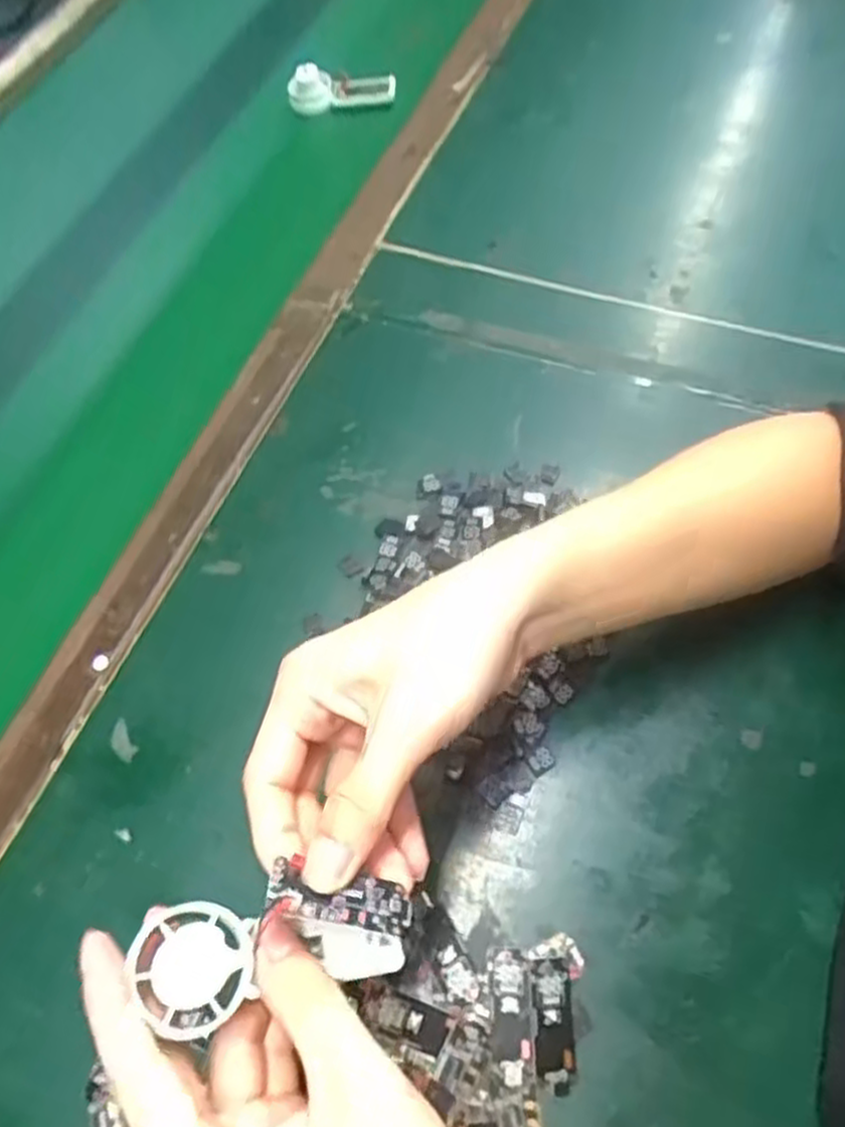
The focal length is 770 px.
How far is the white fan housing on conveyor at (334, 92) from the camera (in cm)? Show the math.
Edges: (287, 85), (394, 101)
True span ≈ 9.3 cm
Span in the image = sqrt((394 - 287)^2 + (101 - 85)^2) = 108 px
Depth = focal length * true span / span in the image = 770 * 9.3 / 108 = 66.3 cm
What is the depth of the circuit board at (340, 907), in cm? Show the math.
Edges: (267, 884), (411, 908)
True span ≈ 4.9 cm
Span in the image = sqrt((411 - 267)^2 + (908 - 884)^2) = 146 px
Depth = focal length * true span / span in the image = 770 * 4.9 / 146 = 25.8 cm
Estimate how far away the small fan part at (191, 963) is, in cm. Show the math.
Edges: (192, 901), (191, 1043)
True span ≈ 4.7 cm
Span in the image = sqrt((192 - 191)^2 + (1043 - 901)^2) = 142 px
Depth = focal length * true span / span in the image = 770 * 4.7 / 142 = 25.5 cm
